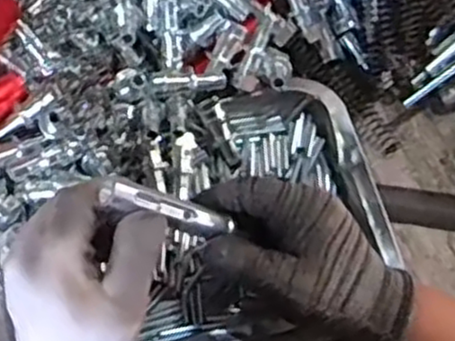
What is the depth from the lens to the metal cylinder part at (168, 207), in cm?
40.6
